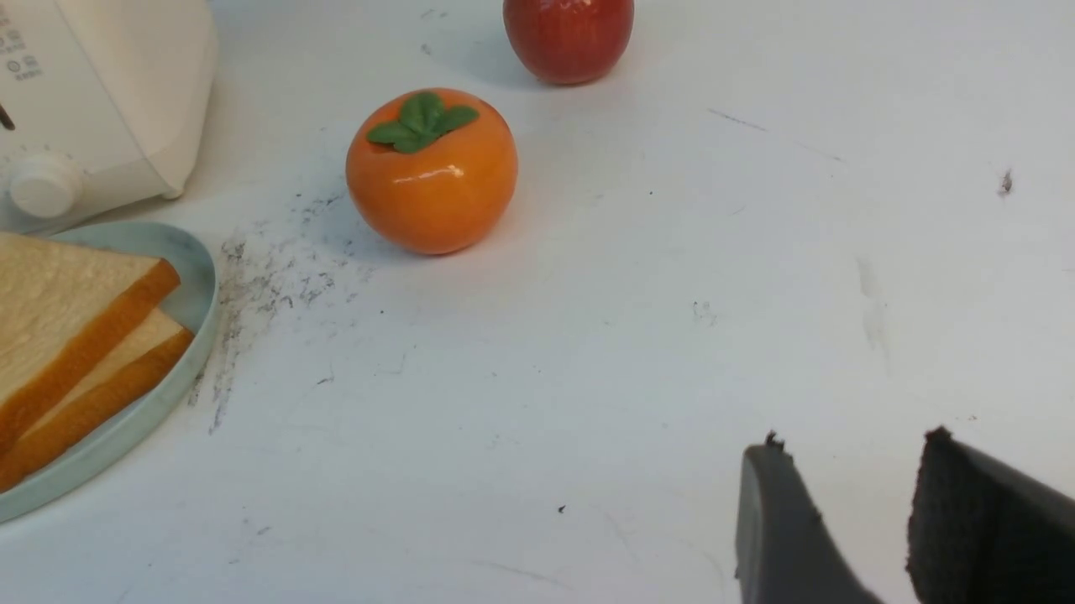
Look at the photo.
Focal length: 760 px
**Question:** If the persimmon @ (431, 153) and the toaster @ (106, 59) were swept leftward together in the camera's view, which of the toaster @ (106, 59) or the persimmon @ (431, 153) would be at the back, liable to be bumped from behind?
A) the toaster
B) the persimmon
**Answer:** B)

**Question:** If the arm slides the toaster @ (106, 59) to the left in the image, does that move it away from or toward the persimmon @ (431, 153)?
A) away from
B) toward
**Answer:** A)

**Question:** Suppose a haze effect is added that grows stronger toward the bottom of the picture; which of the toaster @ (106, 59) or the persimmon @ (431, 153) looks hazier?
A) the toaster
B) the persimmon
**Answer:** B)

